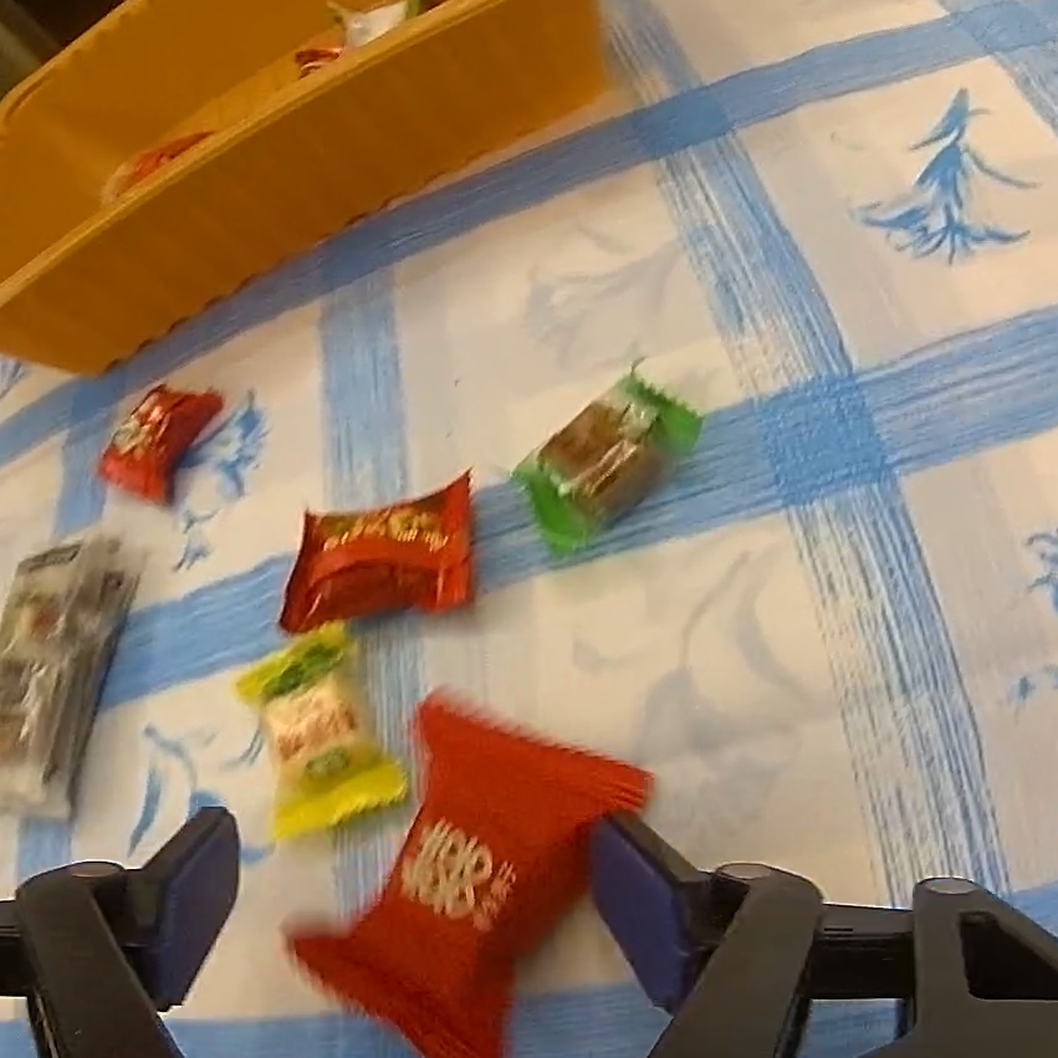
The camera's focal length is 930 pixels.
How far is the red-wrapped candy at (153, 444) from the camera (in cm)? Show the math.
Real size ≈ 3.6 cm
Edge pixels: (127, 490), (185, 391)
Apparent size = √((185 - 127)² + (490 - 391)²) = 115 px
Distance from the camera = focal length · real size / apparent size = 930 · 3.6 / 115 = 29.1 cm
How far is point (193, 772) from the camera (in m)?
0.234
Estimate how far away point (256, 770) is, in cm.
22.4
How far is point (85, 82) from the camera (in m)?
0.381
